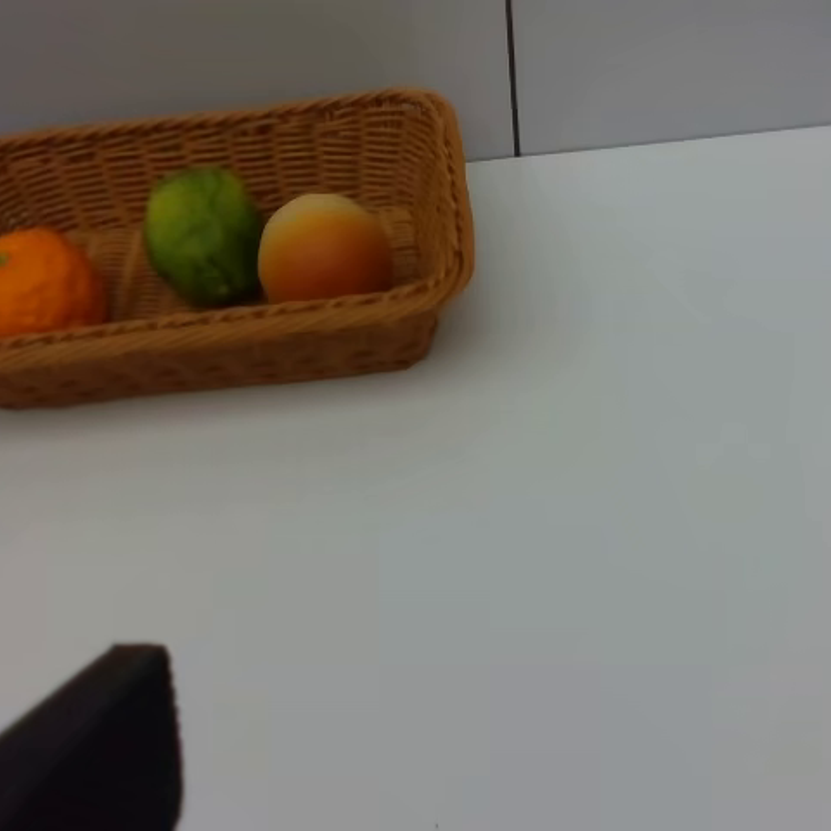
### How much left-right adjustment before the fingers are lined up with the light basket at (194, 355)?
Left: 14 centimeters.

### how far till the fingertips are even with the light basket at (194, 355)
~39 centimeters.

